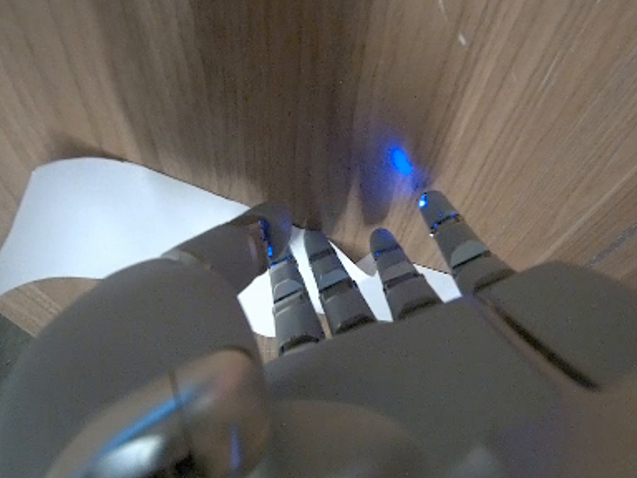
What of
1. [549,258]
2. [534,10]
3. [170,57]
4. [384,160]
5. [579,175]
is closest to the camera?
[170,57]

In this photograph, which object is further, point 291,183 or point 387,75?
point 291,183

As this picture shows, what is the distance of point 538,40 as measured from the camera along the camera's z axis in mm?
149

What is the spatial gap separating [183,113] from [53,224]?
63 mm

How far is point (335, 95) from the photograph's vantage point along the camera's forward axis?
139mm

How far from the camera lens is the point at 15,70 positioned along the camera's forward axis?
0.325 feet

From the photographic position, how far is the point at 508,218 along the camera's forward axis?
256 millimetres

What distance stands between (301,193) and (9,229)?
0.124 m

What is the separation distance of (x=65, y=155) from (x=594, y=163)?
27.5cm

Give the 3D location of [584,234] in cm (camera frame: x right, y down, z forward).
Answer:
(21.3, -0.4, 31.6)

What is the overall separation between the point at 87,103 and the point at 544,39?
168 mm

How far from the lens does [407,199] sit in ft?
0.675

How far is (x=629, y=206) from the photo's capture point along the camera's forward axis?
29.8 cm

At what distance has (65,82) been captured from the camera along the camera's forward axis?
0.346 feet

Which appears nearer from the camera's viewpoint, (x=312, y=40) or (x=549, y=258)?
(x=312, y=40)

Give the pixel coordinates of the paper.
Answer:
(92, 223)

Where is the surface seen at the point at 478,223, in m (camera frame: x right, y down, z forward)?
(0.103, -0.010, 0.250)

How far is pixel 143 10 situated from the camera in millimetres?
98
